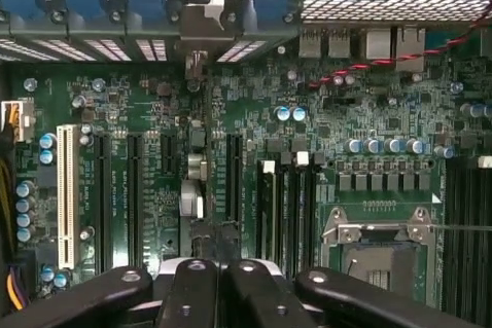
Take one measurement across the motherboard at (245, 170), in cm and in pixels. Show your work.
Real span: about 27.8 cm
Opposite edges: (15, 165), (448, 175)
Span in pixels = sqrt((448 - 15)^2 + (175 - 165)^2) = 433 px
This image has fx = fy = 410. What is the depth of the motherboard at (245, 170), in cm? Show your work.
Distance = focal length * real span / span in pixels = 410 * 27.8 / 433 = 26.3 cm
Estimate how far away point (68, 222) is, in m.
0.239
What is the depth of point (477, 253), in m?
0.264
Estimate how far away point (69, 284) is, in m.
0.249
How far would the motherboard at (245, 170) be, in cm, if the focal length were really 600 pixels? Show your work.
Distance = focal length * real span / span in pixels = 600 * 27.8 / 433 = 38.5 cm
